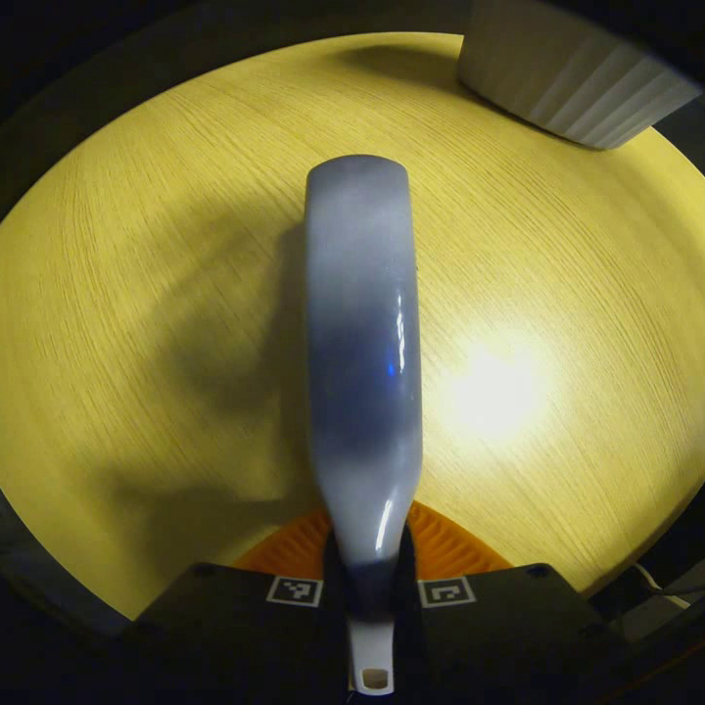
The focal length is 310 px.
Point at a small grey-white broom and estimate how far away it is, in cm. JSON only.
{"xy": [361, 333], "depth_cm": 8.8}
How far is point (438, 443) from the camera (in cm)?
14.8
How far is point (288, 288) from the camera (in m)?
0.143
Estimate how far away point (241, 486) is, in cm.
14.3
